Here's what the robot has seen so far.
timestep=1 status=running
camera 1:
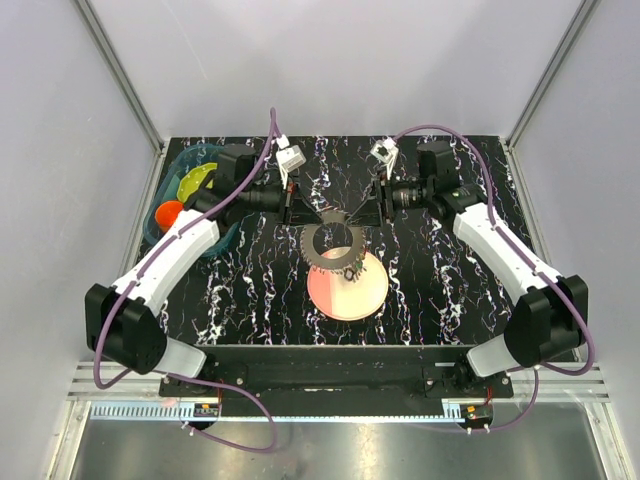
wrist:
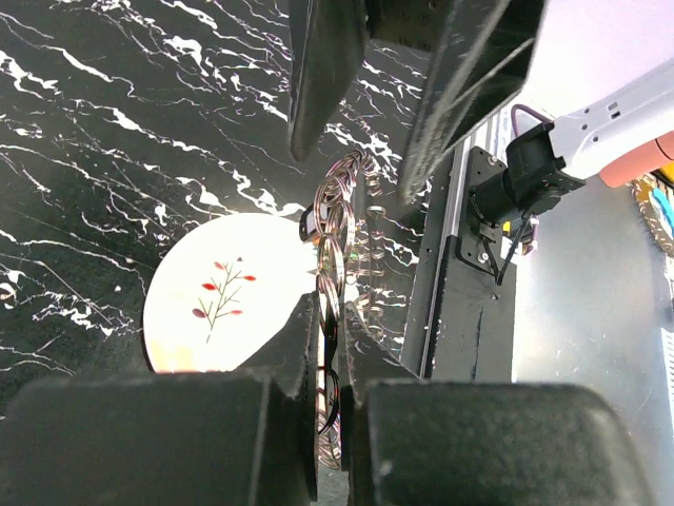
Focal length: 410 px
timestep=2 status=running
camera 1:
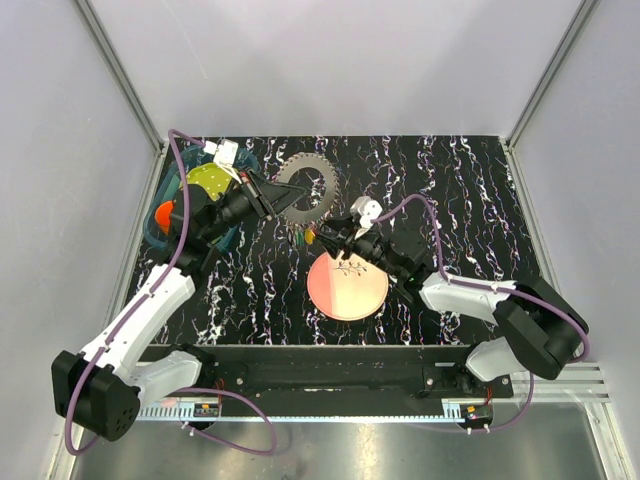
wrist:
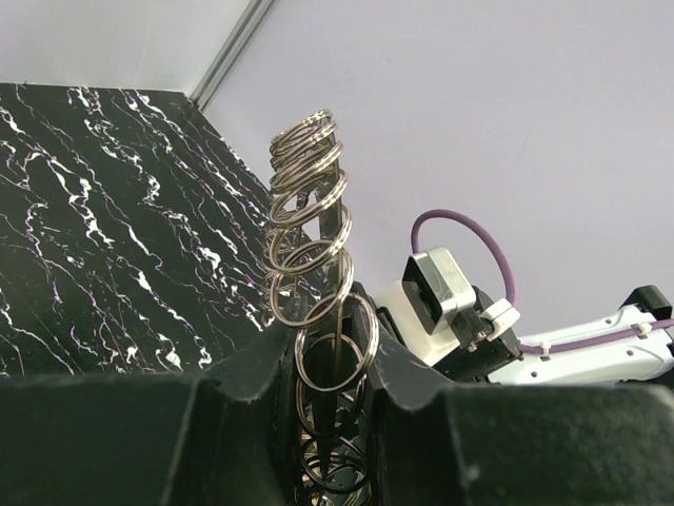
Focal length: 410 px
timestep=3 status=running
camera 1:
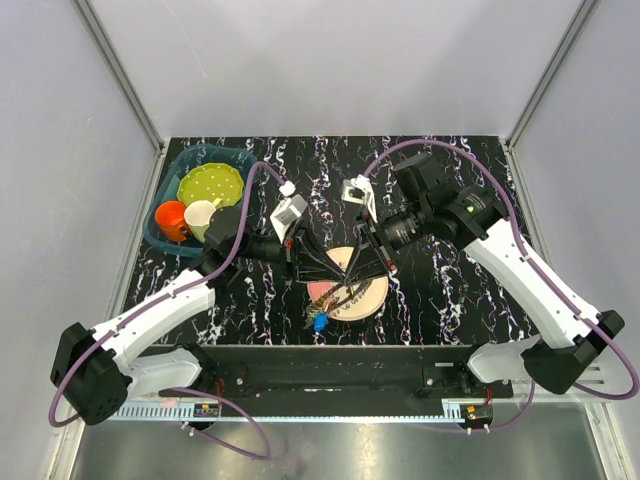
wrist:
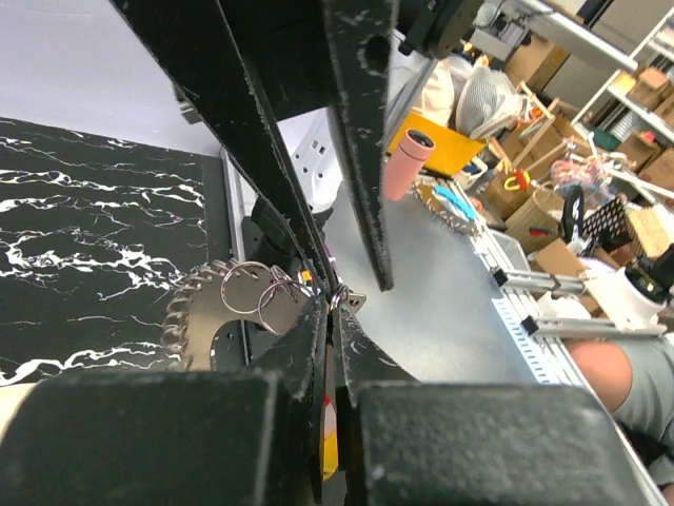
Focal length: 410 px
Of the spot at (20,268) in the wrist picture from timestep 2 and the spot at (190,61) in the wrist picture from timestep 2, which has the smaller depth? spot at (20,268) in the wrist picture from timestep 2
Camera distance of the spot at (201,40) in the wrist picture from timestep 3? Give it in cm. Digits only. 9.2
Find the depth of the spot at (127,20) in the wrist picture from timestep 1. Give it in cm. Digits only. 43.8
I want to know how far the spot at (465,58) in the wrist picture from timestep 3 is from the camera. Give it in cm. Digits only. 98.9
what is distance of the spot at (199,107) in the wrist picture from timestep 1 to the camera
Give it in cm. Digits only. 44.3
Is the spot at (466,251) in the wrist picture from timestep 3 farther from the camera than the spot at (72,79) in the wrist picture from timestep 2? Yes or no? Yes.
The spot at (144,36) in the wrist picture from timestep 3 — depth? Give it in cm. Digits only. 8.8
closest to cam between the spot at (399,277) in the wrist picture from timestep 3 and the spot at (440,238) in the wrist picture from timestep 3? spot at (399,277) in the wrist picture from timestep 3
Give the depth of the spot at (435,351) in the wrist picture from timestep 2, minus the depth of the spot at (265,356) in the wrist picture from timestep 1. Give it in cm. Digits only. 16.3
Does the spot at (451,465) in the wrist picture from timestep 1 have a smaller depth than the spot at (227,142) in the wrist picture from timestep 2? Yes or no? Yes.
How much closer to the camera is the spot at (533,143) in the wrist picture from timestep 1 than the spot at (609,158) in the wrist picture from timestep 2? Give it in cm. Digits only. 18.9
